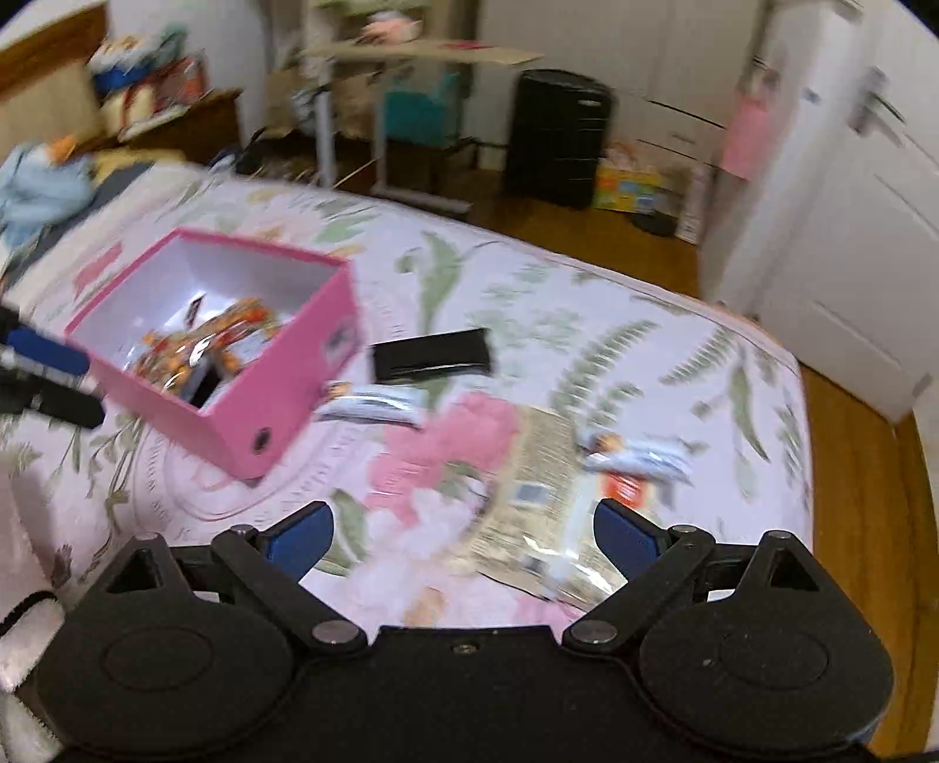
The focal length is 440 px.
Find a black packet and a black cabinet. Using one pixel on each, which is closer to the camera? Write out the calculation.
Black packet: pixel (432, 355), depth: about 44.2 cm
Black cabinet: pixel (558, 135), depth: about 136.2 cm
Depths: 44.2 < 136.2
Closer to the camera: black packet
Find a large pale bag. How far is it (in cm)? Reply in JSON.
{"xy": [529, 499], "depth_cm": 33.5}
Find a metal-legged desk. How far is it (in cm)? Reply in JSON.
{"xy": [376, 118], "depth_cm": 124.2}
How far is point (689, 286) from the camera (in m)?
1.372
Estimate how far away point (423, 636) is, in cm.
5.8
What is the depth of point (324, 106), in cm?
94.4
